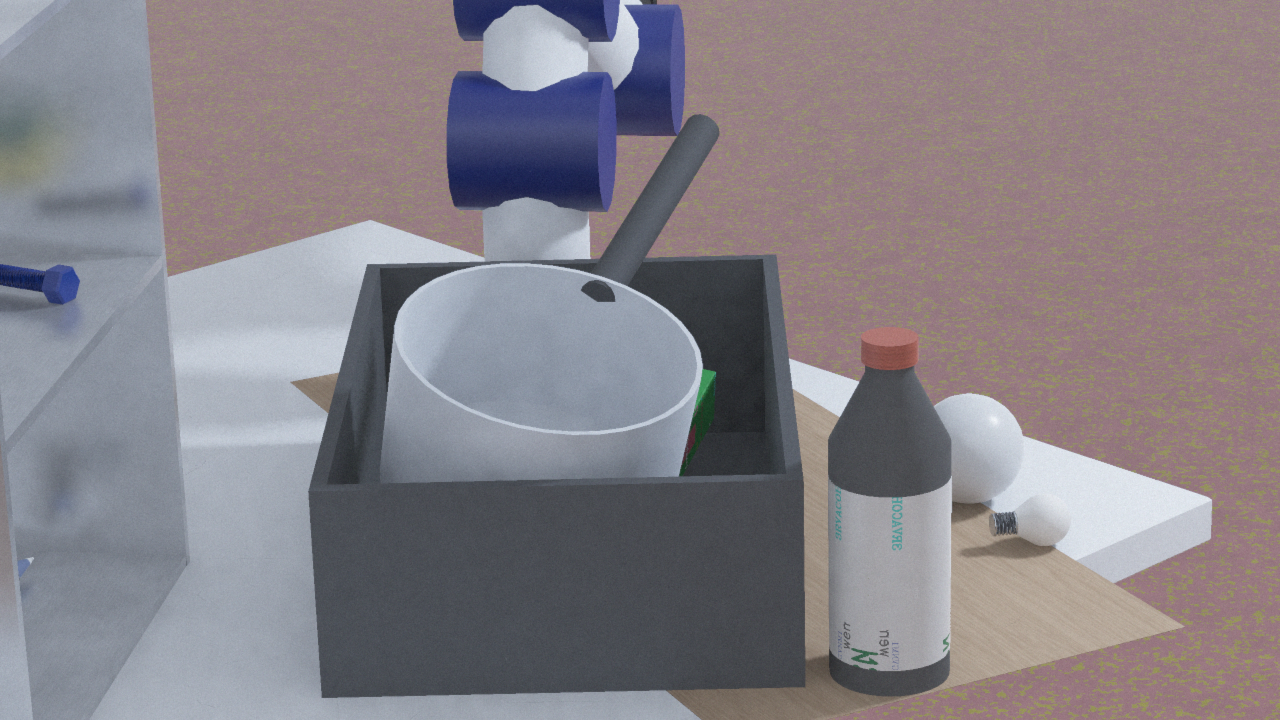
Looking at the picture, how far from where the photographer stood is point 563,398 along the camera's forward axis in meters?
1.880

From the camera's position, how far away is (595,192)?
2068 millimetres

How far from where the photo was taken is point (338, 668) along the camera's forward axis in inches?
68.27

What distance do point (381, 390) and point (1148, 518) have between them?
19.05 inches

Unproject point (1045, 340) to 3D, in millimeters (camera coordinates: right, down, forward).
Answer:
(605, -29, 4832)

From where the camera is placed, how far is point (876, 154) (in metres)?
5.774

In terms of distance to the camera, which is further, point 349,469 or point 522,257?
point 522,257

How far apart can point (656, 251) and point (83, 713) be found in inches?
141.75

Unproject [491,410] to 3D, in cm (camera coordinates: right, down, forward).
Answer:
(-8.6, 2.9, 187.2)

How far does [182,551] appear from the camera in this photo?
1.910 m

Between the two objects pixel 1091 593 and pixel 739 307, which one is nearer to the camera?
pixel 1091 593

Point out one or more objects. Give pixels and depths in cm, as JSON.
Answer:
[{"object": "bottle", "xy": [889, 528], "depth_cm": 169.1}, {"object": "bulb", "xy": [1034, 520], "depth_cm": 189.2}]

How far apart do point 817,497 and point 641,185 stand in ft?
12.032

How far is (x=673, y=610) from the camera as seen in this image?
172.2 cm

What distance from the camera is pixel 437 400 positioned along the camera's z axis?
5.625ft

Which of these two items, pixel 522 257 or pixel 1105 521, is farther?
pixel 522 257

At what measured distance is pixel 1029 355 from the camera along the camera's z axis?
4772mm

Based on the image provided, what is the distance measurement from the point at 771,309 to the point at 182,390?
0.461 meters
